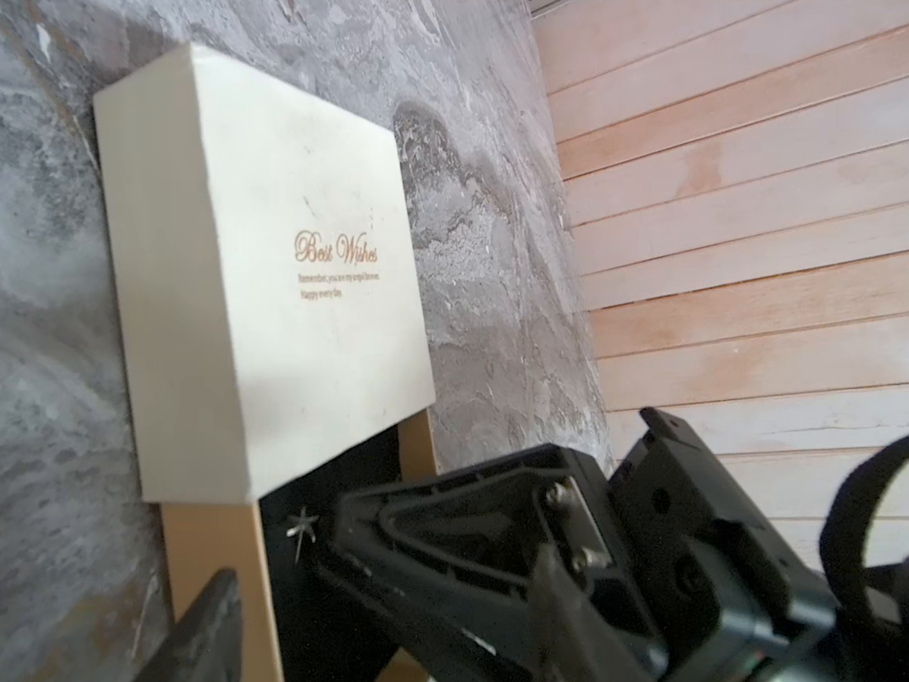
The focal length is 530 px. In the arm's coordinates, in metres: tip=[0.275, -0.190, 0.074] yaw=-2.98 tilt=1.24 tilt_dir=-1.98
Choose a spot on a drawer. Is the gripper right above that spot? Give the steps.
Drawer: pixel (212, 534)
Spot straight below the gripper: (179, 578)
Offset right in the picture ≈ -0.006 m (as if seen from straight overhead; perspective puts the point's pixel right of the landing spot)
Offset up in the picture ≈ 0.008 m
Picture right, in the arm's axes = (cos(yaw), sin(yaw)) = (cos(-2.98), sin(-2.98)) = (-0.987, -0.161)
Picture up, in the arm's axes = (-sin(yaw), cos(yaw)) = (0.161, -0.987)
Move = offset right · picture right + offset up · picture up = -0.006 · (-0.987, -0.161) + 0.008 · (0.161, -0.987) = (0.007, -0.007) m
New position = tip + move = (0.275, -0.190) + (0.007, -0.007) = (0.282, -0.197) m
Distance to move = √(0.007² + (-0.007)²) = 0.010 m
Lined up (within 0.02 m)? 0.010 < 0.02, so yes
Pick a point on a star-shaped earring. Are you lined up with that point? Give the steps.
Star-shaped earring: pixel (303, 526)
Spot straight below the gripper: (179, 578)
Offset right in the picture ≈ 0.025 m
Offset up in the picture ≈ 0.011 m
Picture right, in the arm's axes = (cos(yaw), sin(yaw)) = (cos(-2.98), sin(-2.98)) = (-0.987, -0.161)
Picture up, in the arm's axes = (-sin(yaw), cos(yaw)) = (0.161, -0.987)
Move = offset right · picture right + offset up · picture up = 0.025 · (-0.987, -0.161) + 0.011 · (0.161, -0.987) = (-0.023, -0.015) m
New position = tip + move = (0.275, -0.190) + (-0.023, -0.015) = (0.252, -0.205) m
Distance to move = √((-0.023)² + (-0.015)²) = 0.027 m
Lined up (within 0.02 m)? 0.027 ≥ 0.02, so no
